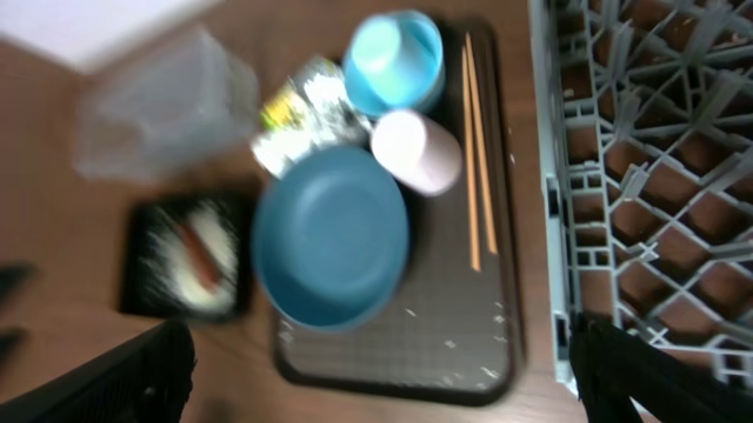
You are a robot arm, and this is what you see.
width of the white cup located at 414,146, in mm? Looks like 60 mm.
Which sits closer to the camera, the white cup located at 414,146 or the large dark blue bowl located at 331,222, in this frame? The white cup is nearer.
